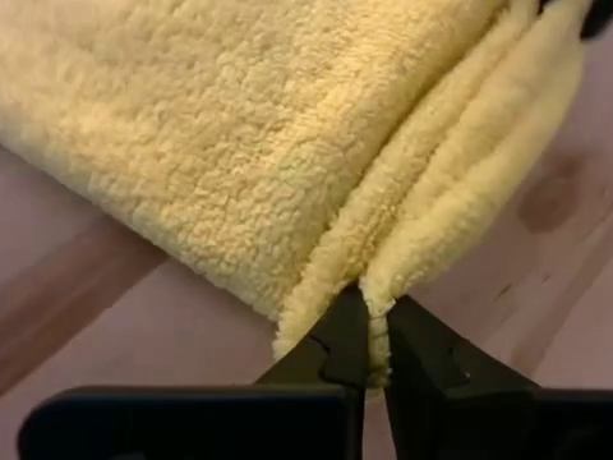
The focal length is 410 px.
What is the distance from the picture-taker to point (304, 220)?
0.334 ft

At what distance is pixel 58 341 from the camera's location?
10.1 centimetres

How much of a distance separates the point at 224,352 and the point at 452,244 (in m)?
0.064

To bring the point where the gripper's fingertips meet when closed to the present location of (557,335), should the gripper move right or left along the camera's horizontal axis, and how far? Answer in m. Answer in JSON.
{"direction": "right", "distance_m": 0.065}

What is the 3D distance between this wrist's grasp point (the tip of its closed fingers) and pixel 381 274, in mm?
15

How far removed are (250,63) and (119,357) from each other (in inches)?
3.11

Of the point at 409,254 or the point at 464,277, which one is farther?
the point at 464,277

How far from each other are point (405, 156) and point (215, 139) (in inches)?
1.87

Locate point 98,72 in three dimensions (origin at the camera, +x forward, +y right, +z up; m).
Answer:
(0.101, -0.049, 0.037)

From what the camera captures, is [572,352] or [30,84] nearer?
[30,84]

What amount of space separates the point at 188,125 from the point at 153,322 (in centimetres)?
4.9

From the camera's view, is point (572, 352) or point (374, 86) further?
point (572, 352)

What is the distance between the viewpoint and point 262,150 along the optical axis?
103 mm

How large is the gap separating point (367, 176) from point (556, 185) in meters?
0.078

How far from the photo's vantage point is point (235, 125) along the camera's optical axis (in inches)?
4.11

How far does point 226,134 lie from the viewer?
0.104 meters

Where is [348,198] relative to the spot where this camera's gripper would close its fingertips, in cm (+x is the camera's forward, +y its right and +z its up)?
(-0.4, -0.9, 2.8)

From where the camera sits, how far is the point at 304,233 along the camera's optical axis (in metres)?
0.102

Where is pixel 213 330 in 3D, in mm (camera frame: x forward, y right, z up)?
(108, -23, -26)

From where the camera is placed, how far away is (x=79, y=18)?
0.332ft

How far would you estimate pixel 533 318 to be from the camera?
0.130 metres

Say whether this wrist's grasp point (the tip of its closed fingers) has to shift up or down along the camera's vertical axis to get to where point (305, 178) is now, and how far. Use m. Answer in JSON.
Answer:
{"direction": "up", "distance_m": 0.033}

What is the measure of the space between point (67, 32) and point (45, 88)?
0.014 meters

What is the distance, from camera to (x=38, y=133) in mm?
97

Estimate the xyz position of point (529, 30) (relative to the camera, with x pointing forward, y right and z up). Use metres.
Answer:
(0.111, 0.063, 0.056)
